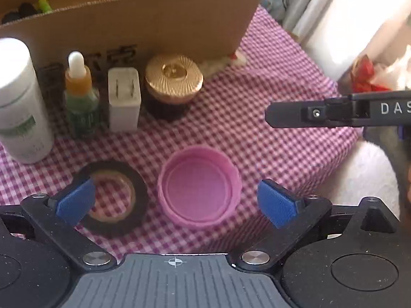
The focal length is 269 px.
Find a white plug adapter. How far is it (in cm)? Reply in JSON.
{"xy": [124, 98], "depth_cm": 21.4}
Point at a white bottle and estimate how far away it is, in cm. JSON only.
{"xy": [7, 96], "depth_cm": 13.7}
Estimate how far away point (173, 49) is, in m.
0.259
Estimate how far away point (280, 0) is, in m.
1.178
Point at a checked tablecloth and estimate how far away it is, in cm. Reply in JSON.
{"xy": [265, 140], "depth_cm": 27.5}
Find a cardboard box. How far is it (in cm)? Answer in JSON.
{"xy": [111, 24], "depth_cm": 19.4}
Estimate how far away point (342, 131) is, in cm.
30.9
